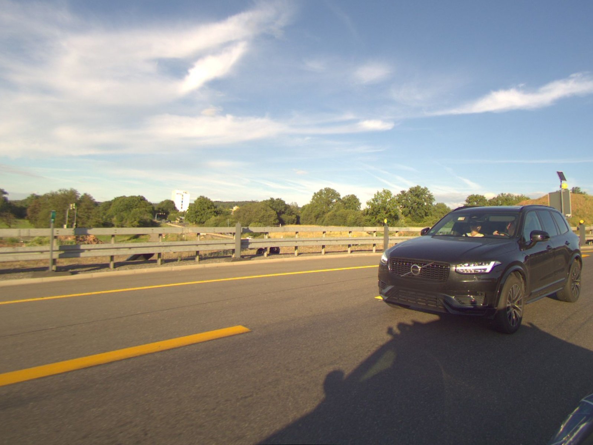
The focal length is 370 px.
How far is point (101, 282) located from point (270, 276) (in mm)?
3847

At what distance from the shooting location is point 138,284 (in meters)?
8.11

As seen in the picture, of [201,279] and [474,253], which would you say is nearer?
[474,253]

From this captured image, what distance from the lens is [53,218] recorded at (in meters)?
8.59

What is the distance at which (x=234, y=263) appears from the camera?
11.6 metres

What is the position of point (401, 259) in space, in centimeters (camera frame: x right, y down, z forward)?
(162, 54, 568)

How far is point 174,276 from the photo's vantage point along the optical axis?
30.3 ft

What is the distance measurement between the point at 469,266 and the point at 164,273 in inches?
298

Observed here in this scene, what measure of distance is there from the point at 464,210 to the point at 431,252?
6.72 ft

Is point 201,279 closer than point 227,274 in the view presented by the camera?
Yes

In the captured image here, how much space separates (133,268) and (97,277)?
1.20 m

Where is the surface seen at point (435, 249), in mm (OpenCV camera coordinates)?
(1998, 369, 5277)

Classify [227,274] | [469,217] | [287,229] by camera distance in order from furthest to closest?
1. [287,229]
2. [227,274]
3. [469,217]

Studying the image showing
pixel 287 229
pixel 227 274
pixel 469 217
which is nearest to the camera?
pixel 469 217

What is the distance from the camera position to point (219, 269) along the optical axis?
10580mm

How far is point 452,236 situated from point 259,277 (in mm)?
4819

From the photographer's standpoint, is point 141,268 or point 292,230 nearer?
point 141,268

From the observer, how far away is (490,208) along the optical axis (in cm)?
640

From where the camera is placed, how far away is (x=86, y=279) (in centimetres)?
863

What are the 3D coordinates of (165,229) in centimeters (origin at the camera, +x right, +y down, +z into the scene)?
(-387, 21, 1095)

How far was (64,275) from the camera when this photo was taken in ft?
28.2

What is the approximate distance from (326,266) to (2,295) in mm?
7793

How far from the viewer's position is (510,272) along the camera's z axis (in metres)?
4.74
